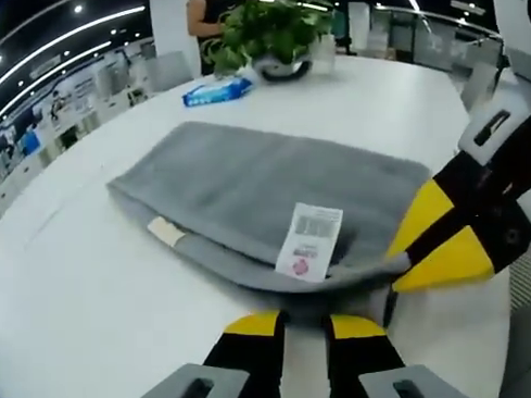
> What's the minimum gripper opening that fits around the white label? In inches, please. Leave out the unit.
1.3
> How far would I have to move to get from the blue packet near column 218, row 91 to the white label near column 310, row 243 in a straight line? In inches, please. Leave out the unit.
20.0
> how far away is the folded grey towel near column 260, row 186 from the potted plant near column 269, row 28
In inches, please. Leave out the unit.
20.7
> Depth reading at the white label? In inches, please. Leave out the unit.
5.6
